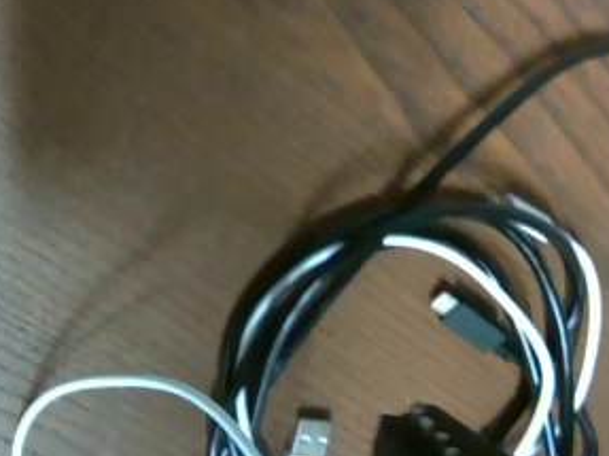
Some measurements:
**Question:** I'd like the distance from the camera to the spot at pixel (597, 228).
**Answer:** I'd estimate 25.6 cm.

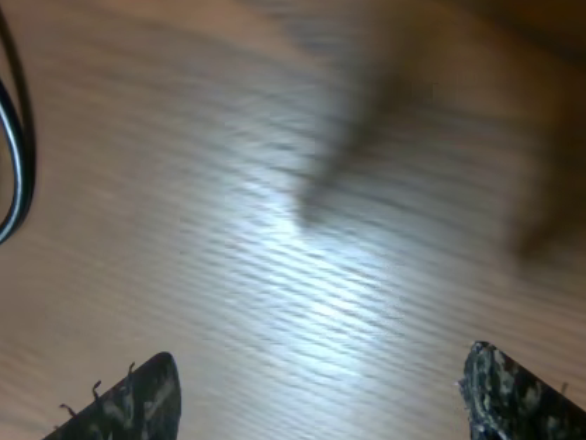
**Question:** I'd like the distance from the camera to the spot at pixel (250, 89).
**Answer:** I'd estimate 11.1 cm.

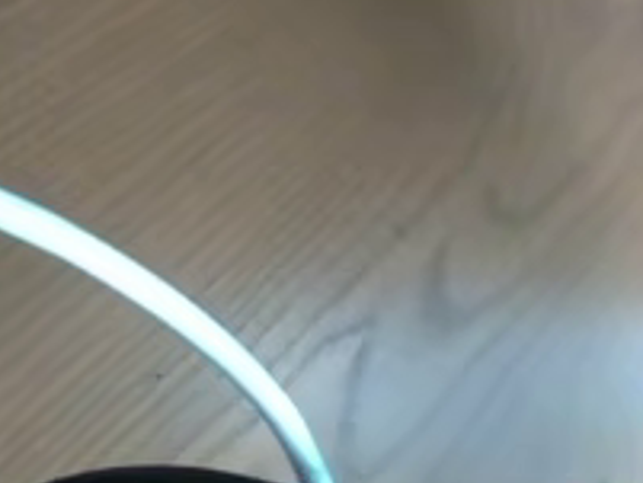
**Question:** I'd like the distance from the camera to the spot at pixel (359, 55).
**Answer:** I'd estimate 39.9 cm.

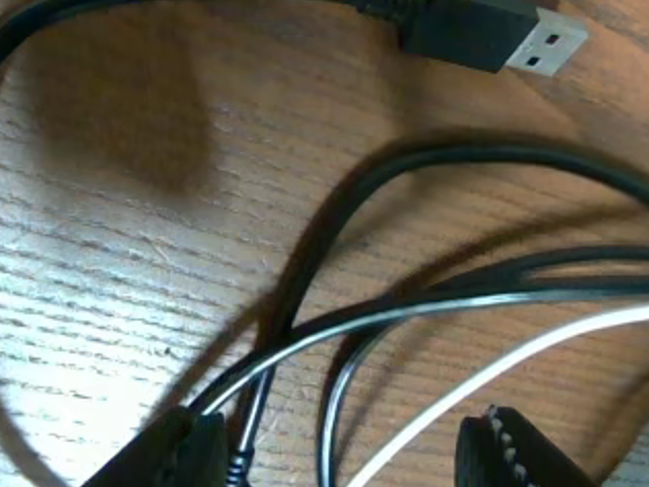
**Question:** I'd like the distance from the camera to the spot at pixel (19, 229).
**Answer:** I'd estimate 11.7 cm.

